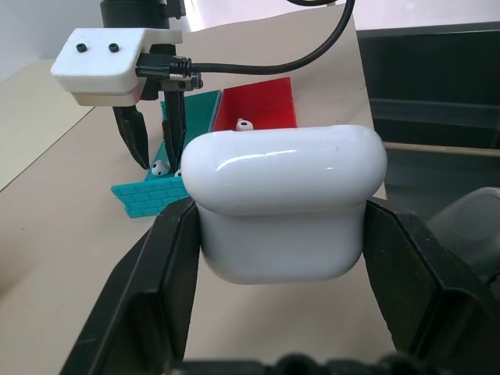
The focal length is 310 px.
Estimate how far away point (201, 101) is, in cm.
32.7
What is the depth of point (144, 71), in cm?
17.1
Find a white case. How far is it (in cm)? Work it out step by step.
Position in the image: (285, 203)
Opposite edges: (198, 210), (365, 201)
Span in the image = sqrt((365 - 198)**2 + (210 - 201)**2) = 167 px
True span ~ 4.4 cm
Distance from the camera = focal length * true span / span in the image = 310 * 4.4 / 167 = 8.2 cm
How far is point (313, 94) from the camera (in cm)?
33.5
